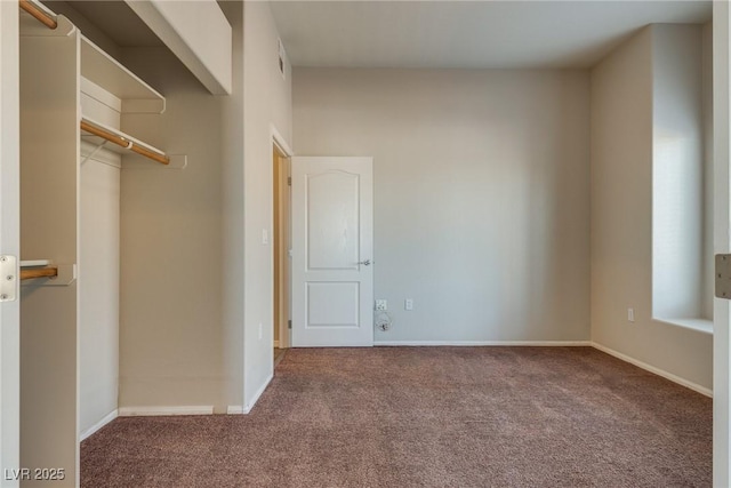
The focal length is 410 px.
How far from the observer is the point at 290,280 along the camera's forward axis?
4371 millimetres

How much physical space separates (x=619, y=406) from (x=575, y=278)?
1950 mm

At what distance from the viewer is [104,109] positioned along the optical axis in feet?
8.07

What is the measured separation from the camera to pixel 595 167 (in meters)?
4.41

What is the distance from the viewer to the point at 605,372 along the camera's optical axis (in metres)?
3.54

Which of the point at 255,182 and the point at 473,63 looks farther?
the point at 473,63

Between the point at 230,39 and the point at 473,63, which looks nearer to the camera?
the point at 230,39

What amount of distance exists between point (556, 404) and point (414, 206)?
239 centimetres

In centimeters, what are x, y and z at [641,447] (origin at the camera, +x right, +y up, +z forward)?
(150, -110, 221)

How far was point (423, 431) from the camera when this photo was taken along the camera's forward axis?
2383 millimetres

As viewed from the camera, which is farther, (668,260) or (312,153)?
(312,153)

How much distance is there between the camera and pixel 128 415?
2.63 m

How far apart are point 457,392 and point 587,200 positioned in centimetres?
278

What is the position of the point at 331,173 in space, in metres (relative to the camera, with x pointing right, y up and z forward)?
(-0.36, 0.76, 4.38)

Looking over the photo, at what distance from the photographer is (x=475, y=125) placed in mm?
4496

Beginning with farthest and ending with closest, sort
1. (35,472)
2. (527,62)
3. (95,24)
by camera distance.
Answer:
(527,62), (95,24), (35,472)

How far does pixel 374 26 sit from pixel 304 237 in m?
2.13

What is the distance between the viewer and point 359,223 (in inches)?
173

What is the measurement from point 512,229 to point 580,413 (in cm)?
225

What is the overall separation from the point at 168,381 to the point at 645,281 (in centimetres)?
394

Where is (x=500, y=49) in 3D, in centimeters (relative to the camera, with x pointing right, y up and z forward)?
(135, 193, 405)

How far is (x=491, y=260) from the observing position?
450 cm

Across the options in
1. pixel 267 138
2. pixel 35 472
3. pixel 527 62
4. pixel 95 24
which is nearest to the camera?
pixel 35 472
